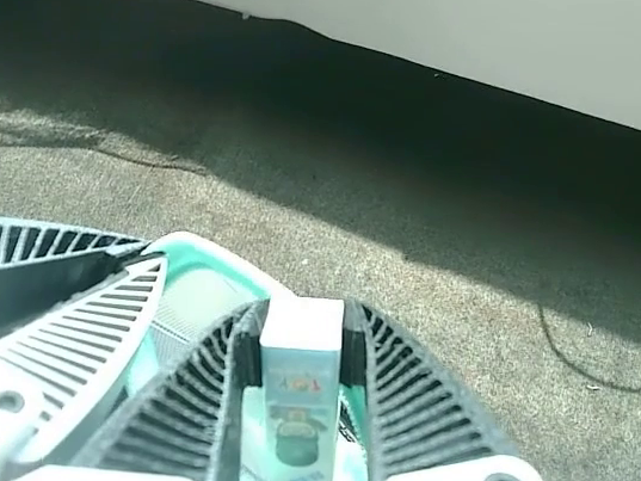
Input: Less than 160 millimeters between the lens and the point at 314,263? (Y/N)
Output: N
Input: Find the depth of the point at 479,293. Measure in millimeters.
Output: roughly 313 millimeters
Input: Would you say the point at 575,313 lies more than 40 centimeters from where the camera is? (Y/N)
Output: N
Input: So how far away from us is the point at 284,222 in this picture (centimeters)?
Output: roughly 34.1 centimeters
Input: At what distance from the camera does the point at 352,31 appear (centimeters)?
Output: roughly 28.3 centimeters
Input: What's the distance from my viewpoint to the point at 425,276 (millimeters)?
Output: roughly 320 millimeters
